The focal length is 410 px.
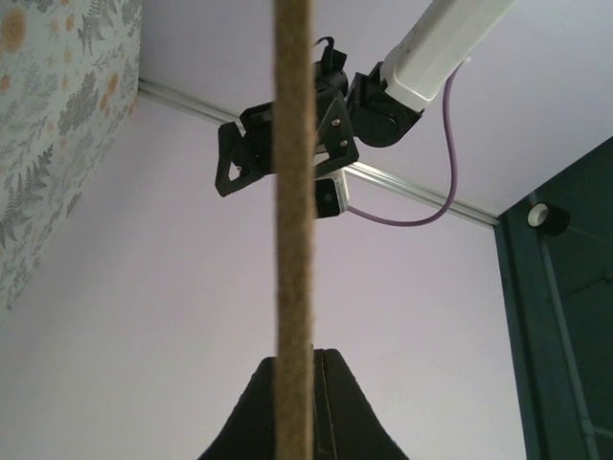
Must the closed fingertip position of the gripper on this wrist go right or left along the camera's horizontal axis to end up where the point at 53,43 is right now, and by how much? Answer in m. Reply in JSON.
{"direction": "left", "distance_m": 0.299}

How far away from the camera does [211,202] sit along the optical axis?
2.736 feet

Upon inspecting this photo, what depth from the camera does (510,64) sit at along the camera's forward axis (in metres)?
0.774

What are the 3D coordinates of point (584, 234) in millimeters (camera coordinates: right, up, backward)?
(1593, -25, -2426)

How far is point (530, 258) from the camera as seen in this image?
267.6 centimetres

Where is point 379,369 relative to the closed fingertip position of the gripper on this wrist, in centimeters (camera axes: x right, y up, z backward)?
(14.0, -22.7, -68.3)

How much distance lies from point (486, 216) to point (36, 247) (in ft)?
3.345

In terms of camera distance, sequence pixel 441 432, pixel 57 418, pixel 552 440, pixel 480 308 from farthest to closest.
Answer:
pixel 552 440
pixel 480 308
pixel 441 432
pixel 57 418

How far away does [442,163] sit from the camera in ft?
3.265

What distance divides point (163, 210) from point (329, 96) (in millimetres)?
525

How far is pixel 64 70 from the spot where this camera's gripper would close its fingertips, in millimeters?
584

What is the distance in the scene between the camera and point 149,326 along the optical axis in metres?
0.662

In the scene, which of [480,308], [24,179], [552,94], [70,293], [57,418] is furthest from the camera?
[480,308]

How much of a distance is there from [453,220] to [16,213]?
3.099ft

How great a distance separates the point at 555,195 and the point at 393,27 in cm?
251.9

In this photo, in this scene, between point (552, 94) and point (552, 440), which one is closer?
point (552, 94)

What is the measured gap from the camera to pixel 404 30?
746mm

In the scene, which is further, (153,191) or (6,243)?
(153,191)

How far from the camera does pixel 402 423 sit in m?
0.738

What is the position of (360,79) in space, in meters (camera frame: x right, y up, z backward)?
(0.060, 0.171, -0.470)

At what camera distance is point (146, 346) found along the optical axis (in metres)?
0.645

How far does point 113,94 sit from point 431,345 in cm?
78.3

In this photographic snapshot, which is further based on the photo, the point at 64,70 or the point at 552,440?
the point at 552,440

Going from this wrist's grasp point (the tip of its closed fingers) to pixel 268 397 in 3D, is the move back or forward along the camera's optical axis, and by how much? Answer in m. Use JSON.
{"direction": "back", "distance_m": 0.029}

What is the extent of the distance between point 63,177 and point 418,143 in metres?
0.725

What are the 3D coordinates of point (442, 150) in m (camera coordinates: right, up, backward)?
(0.310, 0.181, -0.962)

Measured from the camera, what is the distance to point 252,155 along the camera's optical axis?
0.414 meters
